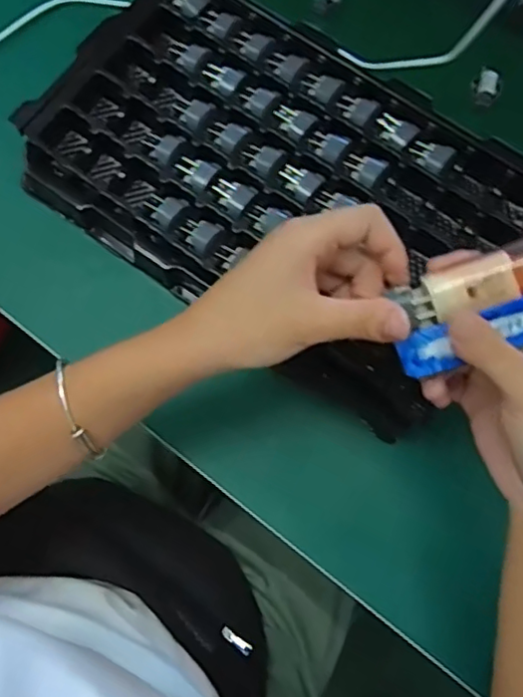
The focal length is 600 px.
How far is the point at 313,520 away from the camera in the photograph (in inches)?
18.87

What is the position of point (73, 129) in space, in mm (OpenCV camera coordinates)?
(-143, -166, 452)

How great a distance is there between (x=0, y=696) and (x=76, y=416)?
139 millimetres

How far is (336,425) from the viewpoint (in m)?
0.48

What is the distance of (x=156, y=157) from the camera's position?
44.4 centimetres

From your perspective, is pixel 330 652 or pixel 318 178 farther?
pixel 330 652

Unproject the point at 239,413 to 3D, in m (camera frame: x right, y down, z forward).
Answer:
(-0.018, 0.052, 0.481)

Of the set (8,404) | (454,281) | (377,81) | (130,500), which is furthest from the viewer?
(130,500)

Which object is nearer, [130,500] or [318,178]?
[318,178]

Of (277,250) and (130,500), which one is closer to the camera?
(277,250)

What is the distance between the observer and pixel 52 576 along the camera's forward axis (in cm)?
44.7

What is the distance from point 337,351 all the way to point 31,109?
0.920 ft

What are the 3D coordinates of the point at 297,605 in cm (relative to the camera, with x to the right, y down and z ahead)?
(3.1, 22.5, 52.9)

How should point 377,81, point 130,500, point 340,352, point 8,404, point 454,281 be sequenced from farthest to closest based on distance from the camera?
point 130,500
point 377,81
point 340,352
point 8,404
point 454,281

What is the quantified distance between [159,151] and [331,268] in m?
0.18

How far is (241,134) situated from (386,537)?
0.32 metres

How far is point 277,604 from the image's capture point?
52.5 centimetres

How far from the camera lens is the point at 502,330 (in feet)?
1.01

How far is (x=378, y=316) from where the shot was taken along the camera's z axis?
0.981ft

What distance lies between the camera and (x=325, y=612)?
0.55 meters

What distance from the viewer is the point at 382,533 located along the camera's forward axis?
1.538ft

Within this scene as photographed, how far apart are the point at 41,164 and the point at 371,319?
1.008 ft

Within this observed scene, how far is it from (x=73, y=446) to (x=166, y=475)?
27.0cm
